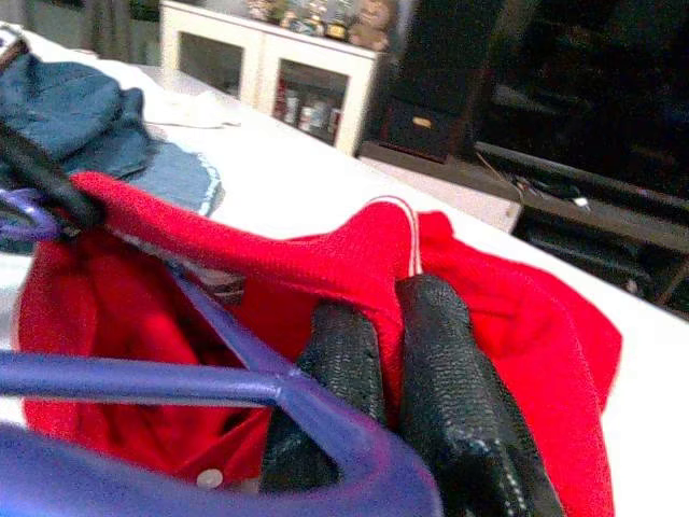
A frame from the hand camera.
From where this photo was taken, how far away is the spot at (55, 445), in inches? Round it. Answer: The spot at (55, 445) sits about 2 in away.
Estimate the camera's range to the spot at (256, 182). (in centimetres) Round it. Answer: About 68 cm from the camera.
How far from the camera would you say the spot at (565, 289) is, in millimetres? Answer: About 483 mm.
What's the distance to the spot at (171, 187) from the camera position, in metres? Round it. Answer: Approximately 0.59 m.
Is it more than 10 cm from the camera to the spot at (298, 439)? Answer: No
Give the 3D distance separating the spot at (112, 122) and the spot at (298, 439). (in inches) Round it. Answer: It comes to 28 in.
